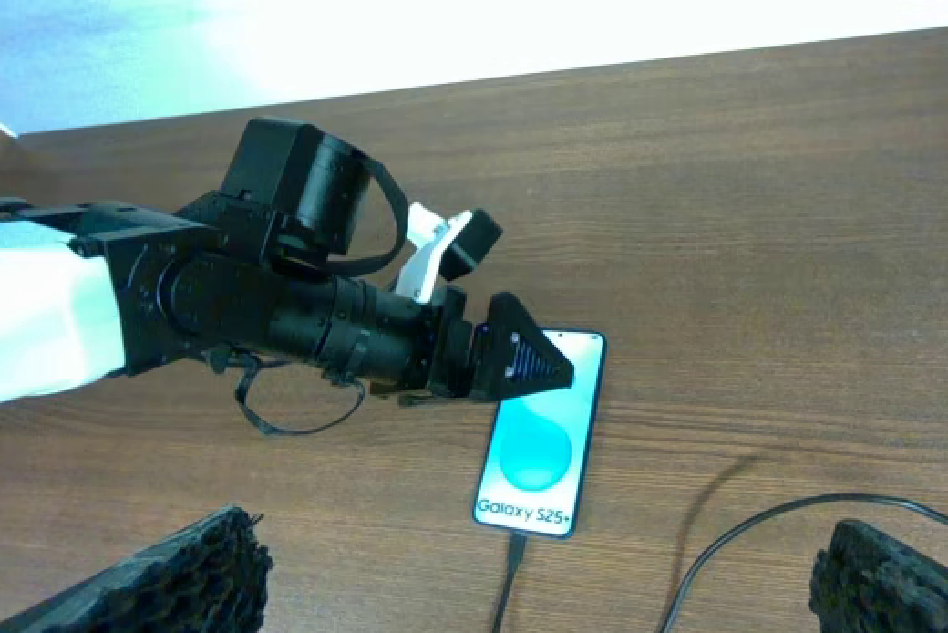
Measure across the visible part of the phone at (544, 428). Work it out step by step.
Real span ~ 7.3 cm
Edge pixels: (496, 420), (589, 437)
Span in the image = sqrt((589 - 496)**2 + (437 - 420)**2) = 95 px
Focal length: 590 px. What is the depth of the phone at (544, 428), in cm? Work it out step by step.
Depth = focal length * real span / span in the image = 590 * 7.3 / 95 = 45.3 cm
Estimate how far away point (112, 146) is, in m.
0.769
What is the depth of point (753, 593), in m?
0.370
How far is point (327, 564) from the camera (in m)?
0.437
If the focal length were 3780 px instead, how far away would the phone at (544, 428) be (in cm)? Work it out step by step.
Depth = focal length * real span / span in the image = 3780 * 7.3 / 95 = 290.5 cm
